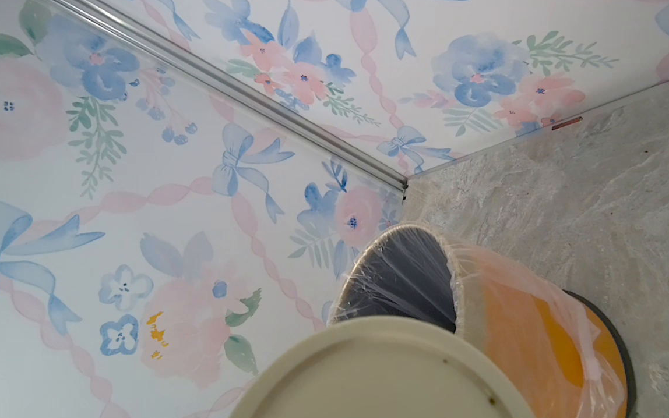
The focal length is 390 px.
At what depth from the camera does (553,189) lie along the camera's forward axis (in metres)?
0.564

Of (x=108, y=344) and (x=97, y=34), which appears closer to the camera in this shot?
(x=108, y=344)

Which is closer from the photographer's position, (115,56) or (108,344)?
(108,344)

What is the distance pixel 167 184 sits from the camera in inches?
30.44

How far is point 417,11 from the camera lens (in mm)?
542

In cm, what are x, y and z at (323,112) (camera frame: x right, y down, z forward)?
(-1.8, -18.8, 84.8)

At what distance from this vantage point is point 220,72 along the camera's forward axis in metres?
0.827

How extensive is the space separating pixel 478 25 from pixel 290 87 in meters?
0.397

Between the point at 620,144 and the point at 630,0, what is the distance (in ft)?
0.551

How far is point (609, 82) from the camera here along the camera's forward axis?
0.518 m

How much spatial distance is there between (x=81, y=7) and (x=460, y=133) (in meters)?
0.690

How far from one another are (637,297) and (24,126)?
90.0 centimetres

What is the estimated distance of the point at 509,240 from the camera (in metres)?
0.606

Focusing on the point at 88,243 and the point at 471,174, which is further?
the point at 471,174

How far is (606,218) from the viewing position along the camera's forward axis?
18.50 inches

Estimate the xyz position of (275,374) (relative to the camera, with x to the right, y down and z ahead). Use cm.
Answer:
(-1.4, 3.9, 9.9)

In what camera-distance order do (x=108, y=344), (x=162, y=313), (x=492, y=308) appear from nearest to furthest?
(x=492, y=308)
(x=108, y=344)
(x=162, y=313)

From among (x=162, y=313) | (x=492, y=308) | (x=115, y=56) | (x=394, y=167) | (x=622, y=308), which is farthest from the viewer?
(x=394, y=167)

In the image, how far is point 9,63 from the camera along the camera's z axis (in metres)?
0.705

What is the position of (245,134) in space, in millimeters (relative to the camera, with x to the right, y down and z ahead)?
(-177, -143, 860)

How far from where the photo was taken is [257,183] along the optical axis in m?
0.853

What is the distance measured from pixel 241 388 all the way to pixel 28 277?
1.217 ft

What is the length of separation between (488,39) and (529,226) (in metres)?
0.269
